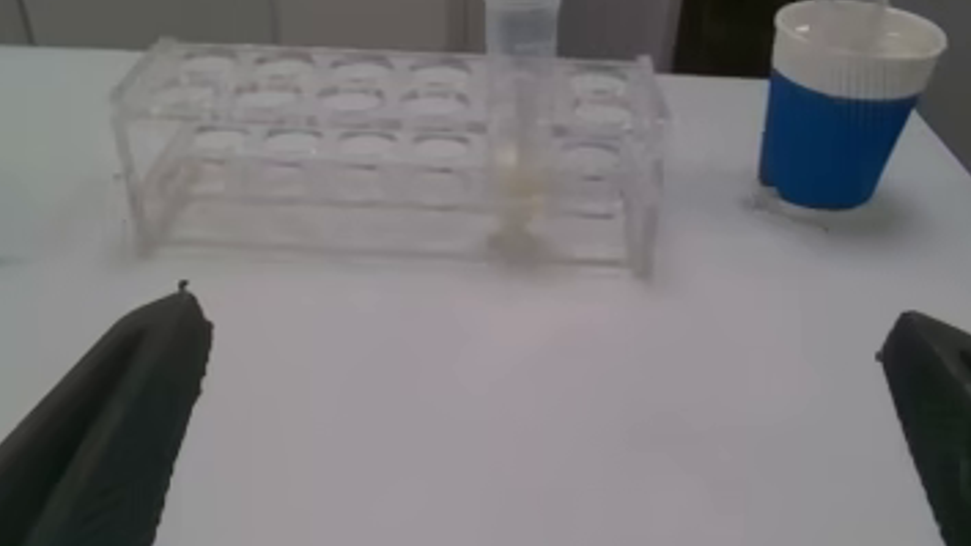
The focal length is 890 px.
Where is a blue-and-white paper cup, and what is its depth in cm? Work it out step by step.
Location: (857, 48)
Edges: (839, 209), (864, 4)
Size in pixels = sqrt((864 - 839)^2 + (209 - 4)^2) = 207 px
Physical size: about 9.6 cm
Depth = focal length * physical size / size in pixels = 890 * 9.6 / 207 = 41.3 cm
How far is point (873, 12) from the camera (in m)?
0.404
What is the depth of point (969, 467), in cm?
9.8
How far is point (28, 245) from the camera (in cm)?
42.1
